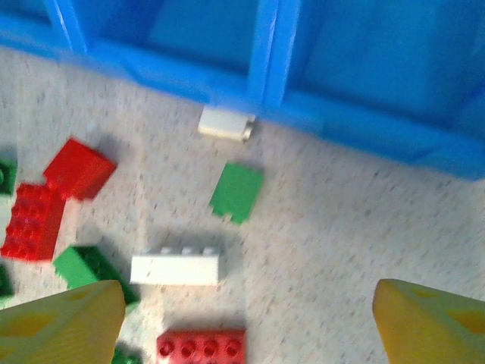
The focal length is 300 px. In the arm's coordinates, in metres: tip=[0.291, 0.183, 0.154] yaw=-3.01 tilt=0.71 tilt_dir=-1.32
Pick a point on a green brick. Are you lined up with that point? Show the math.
Green brick: pixel (239, 183)
Going straight down, the gripper lands at: (266, 273)
Offset right in the picture ≈ -0.018 m
Offset up in the picture ≈ 0.068 m
Picture right, in the arm's axes = (cos(yaw), sin(yaw)) = (cos(-3.01), sin(-3.01)) = (-0.991, -0.131)
Picture up, in the arm's axes = (-sin(yaw), cos(yaw)) = (0.131, -0.991)
Move = offset right × picture right + offset up × picture up = -0.018 × (-0.991, -0.131) + 0.068 × (0.131, -0.991) = (0.027, -0.065) m
Target = tip + move = (0.291, 0.183) + (0.027, -0.065) = (0.318, 0.118) m
Distance to move = √(0.027² + (-0.065)²) = 0.070 m
Lined up (within 0.02 m)? 0.070 ≥ 0.02, so no
